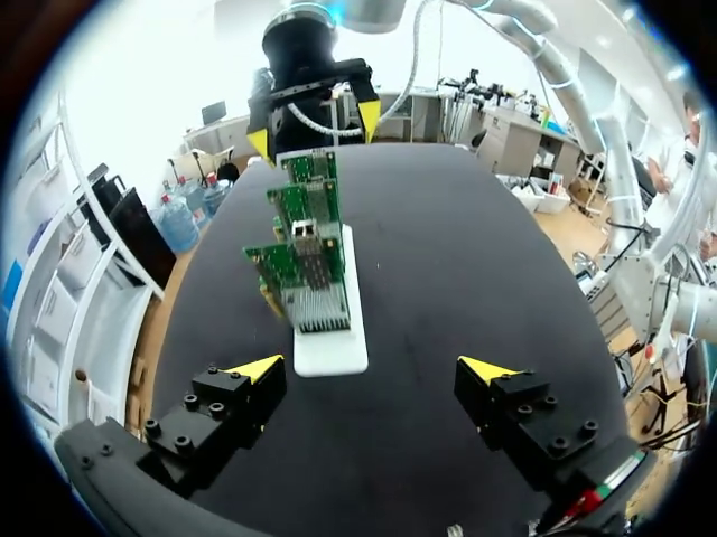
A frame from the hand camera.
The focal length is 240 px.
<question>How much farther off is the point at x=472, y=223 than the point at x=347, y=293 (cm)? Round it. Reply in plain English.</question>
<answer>Relative to the point at x=347, y=293, the point at x=472, y=223 is further back by 10 centimetres.</answer>
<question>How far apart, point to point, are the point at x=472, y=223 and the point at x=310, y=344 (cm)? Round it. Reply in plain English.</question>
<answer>The point at x=472, y=223 and the point at x=310, y=344 sit about 33 centimetres from each other.</answer>
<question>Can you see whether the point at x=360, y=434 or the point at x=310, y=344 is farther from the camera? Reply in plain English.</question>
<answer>From the camera's viewpoint, the farther of the point at x=360, y=434 and the point at x=310, y=344 is the point at x=310, y=344.</answer>
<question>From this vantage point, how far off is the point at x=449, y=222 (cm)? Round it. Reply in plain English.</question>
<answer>From the viewpoint of this photo, the point at x=449, y=222 is 39 centimetres away.</answer>
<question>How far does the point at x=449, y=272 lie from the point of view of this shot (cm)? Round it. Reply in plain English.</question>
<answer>In camera coordinates, the point at x=449, y=272 has a depth of 32 centimetres.</answer>
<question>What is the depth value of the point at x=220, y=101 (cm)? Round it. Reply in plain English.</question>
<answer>The scene depth at the point at x=220, y=101 is 165 centimetres.</answer>
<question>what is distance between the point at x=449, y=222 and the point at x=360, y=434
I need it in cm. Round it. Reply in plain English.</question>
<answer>Straight-line distance, the point at x=449, y=222 to the point at x=360, y=434: 35 centimetres.</answer>
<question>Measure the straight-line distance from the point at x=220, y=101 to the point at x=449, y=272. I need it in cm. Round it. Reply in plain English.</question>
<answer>The direct distance between the point at x=220, y=101 and the point at x=449, y=272 works out to 288 centimetres.</answer>
